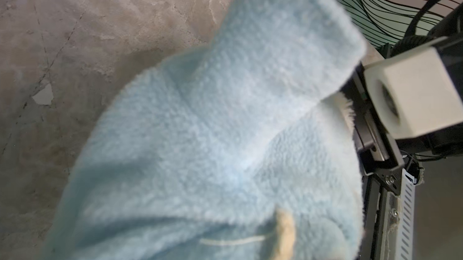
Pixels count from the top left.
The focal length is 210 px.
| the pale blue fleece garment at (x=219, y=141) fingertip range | 5 cm |
